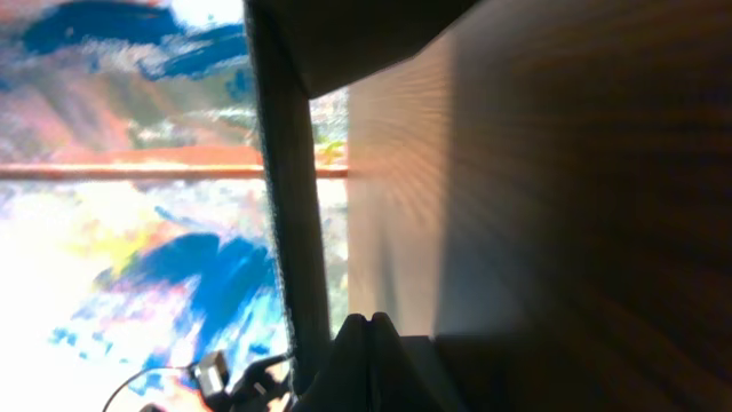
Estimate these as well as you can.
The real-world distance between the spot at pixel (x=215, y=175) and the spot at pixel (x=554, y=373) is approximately 97.1cm.
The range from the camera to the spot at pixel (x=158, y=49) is 89.1cm.
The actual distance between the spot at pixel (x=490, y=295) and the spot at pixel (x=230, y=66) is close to 91.6cm.
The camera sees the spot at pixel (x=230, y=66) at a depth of 92.1cm.
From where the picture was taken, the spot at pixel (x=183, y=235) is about 101.2cm away.
